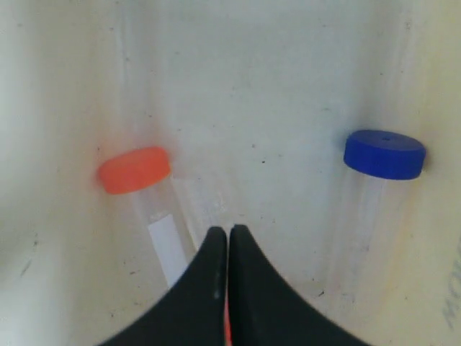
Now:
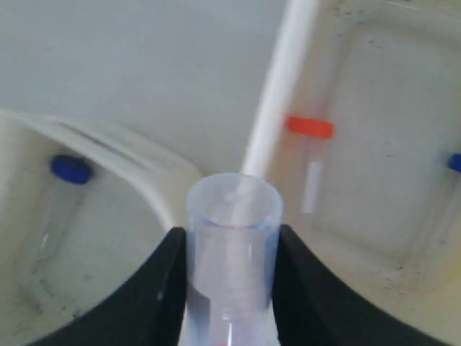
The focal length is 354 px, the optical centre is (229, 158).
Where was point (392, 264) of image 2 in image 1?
[311, 293]
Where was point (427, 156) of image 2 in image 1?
[311, 147]
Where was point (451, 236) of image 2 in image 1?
[373, 241]
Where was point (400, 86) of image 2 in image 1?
[242, 58]
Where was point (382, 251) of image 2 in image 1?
[294, 280]
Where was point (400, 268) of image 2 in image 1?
[322, 294]
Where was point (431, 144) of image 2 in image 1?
[312, 130]
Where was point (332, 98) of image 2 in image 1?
[155, 104]
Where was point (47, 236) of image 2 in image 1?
out of view
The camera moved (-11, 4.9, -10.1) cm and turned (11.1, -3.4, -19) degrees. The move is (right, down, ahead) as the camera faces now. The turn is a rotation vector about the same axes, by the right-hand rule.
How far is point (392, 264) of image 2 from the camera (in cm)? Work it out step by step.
In image 1: (311, 293)
Lens distortion: small
Without the rotation = (311, 293) rotated by (-11.1, 3.4, 19) degrees = (276, 407)
Parallax in y = 407 - 264 = 143 px
Pixels from centre = 407 - 158 = 249 px
Depth = (focal length × move down - pixels from centre × move ahead) / parallax = (354 × 4.9 - 249 × (-10.1)) / 143 = (1734.6 - (-2514.9)) / 143 = 4249.5 / 143 = 29.7 cm
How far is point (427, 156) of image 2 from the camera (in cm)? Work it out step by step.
In image 1: (311, 147)
Lens distortion: small
Without the rotation = (311, 147) rotated by (-11.1, 3.4, 19) degrees = (323, 247)
Parallax in x = 323 - 427 = -104 px
Pixels from centre = 323 - 229 = 94 px
Depth = (focal length × move right - pixels from centre × move ahead) / parallax = (354 × (-11) - 94 × (-10.1)) / (-104) = (-3894 - (-949.4)) / (-104) = -2944.6 / (-104) = 28.3 cm
